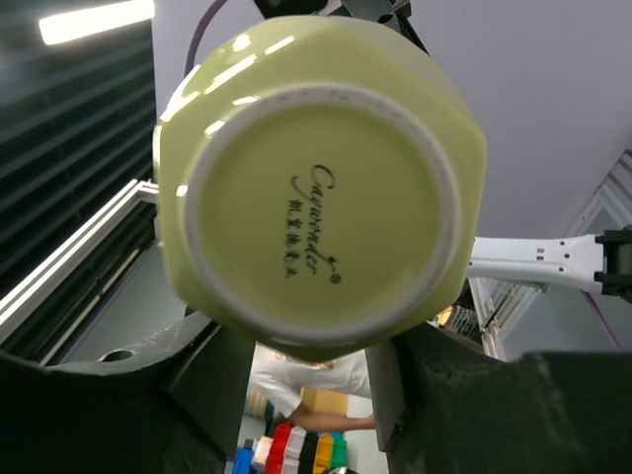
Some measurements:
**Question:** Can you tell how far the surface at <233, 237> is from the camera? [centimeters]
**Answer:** Depth: 7.0 cm.

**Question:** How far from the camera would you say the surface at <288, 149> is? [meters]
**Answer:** Roughly 0.067 m from the viewpoint.

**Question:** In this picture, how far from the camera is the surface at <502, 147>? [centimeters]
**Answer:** Around 70.4 cm.

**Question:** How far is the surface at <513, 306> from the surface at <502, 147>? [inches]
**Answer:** My estimate is 16.5 in.

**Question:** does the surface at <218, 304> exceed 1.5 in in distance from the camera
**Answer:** Yes.

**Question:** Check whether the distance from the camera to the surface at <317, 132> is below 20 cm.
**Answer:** Yes.

